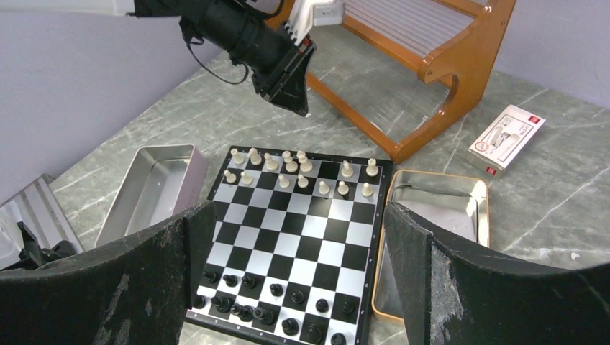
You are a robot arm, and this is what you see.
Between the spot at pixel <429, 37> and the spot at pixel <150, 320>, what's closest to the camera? the spot at pixel <150, 320>
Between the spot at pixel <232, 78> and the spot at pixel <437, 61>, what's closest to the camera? the spot at pixel <437, 61>
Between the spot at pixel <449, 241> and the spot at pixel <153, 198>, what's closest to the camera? the spot at pixel <449, 241>
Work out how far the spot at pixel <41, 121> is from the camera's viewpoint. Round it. 58 centimeters
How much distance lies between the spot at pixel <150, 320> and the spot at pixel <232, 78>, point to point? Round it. 66 centimeters
